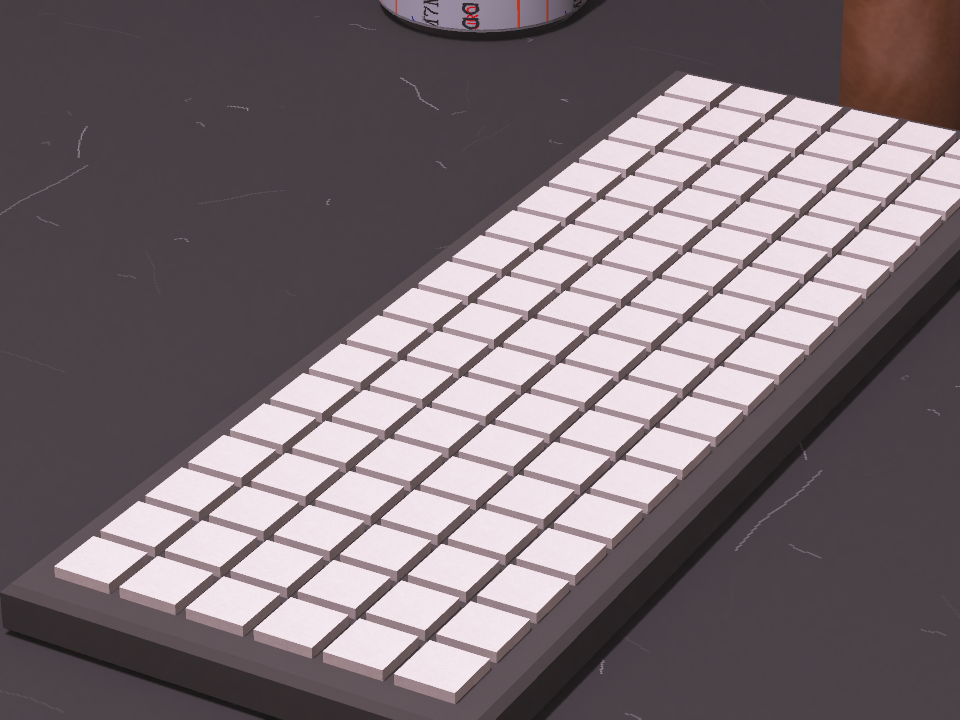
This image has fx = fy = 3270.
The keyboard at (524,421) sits 84.4 cm from the camera.
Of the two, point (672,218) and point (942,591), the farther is point (672,218).
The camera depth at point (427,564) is 78.3 cm.
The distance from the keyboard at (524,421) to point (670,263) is 10.4 cm.
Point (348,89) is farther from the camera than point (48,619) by 29.8 cm.
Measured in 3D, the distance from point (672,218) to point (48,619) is 25.5 cm.
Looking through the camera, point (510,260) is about 92.6 cm away.
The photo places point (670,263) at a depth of 92.9 cm.
